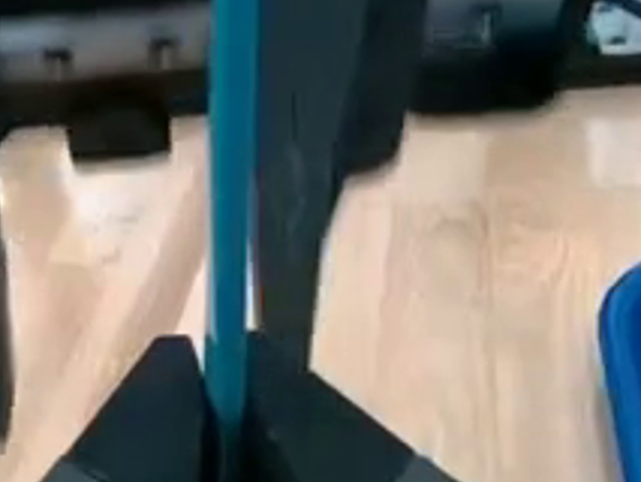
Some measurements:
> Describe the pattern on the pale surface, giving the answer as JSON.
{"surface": "pale surface", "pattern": "wood grain"}
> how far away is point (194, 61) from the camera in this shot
Around 18.8 centimetres.
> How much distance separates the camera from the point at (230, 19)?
Somewhere near 8.1 centimetres.
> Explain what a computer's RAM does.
RAM temporarily holds the data and programs that a computer is currently using so they can be accessed quickly.
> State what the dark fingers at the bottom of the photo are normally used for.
They are normally used for gripping and holding objects.
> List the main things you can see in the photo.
A teal stick-like object between dark gripper fingers, a pale wooden surface, part of a blue object at the right edge, and dark equipment along the top.
